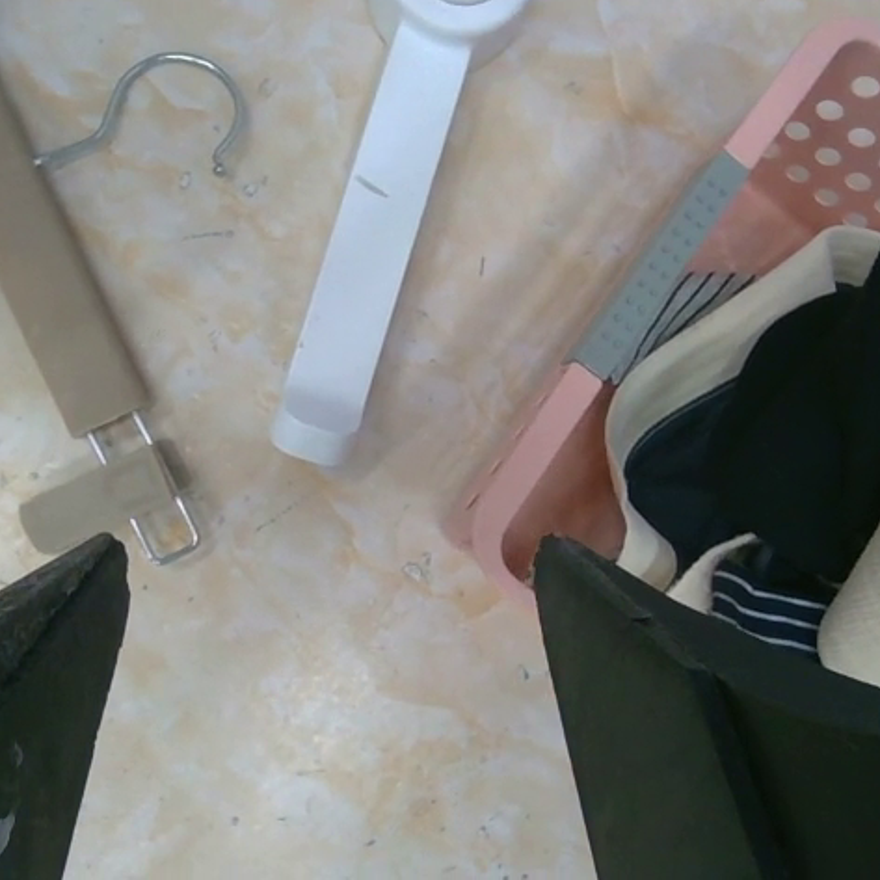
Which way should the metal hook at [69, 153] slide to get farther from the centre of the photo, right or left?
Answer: left
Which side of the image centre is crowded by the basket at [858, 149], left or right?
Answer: right
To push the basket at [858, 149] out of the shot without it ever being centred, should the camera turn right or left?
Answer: left
